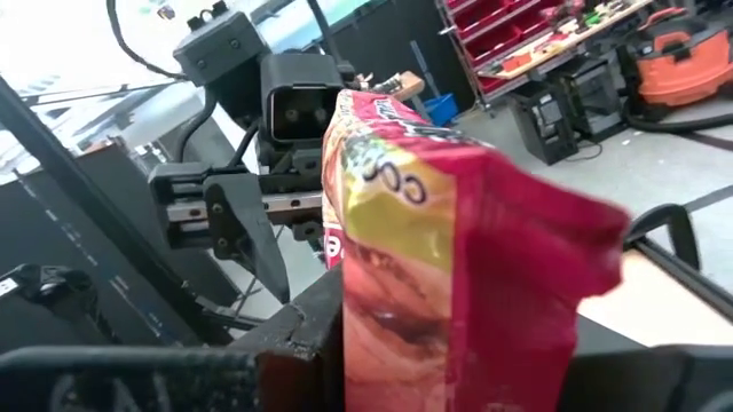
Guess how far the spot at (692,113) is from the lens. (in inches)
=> 88.5 in
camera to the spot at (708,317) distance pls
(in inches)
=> 17.6 in
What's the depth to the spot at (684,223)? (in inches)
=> 22.4 in
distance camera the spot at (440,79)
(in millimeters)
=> 4282 mm
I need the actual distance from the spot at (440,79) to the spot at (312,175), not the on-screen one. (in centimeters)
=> 437.9 cm
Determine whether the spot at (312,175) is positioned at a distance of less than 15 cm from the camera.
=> No
